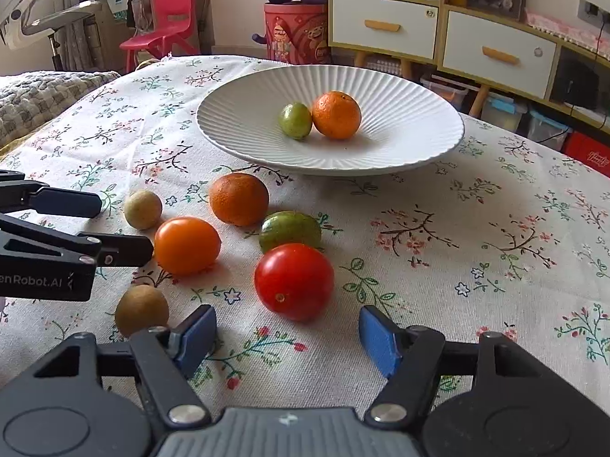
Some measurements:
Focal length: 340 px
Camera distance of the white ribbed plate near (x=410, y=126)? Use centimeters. 26.6 centimeters
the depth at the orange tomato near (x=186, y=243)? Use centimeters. 17.6 centimeters
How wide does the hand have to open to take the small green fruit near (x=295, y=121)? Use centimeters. 2.7 centimeters
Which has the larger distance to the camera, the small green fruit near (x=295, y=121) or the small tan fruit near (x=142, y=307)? the small green fruit
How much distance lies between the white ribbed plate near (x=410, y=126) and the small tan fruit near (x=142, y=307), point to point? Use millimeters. 243 millimeters
